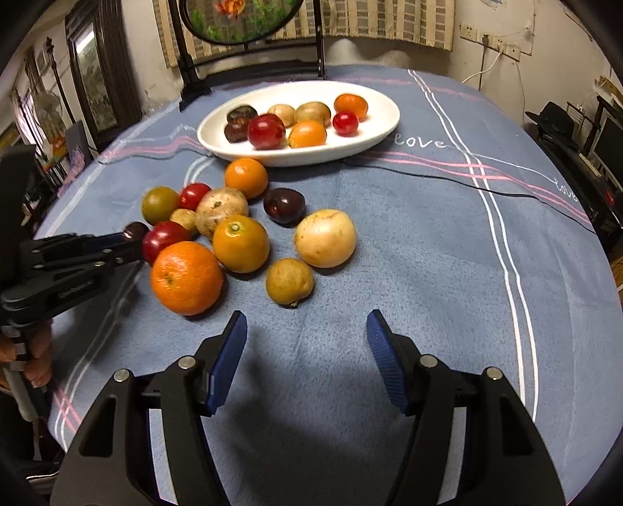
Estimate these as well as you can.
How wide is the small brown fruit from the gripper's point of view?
About 0.028 meters, judging by the image.
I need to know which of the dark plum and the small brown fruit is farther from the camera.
The farther one is the dark plum.
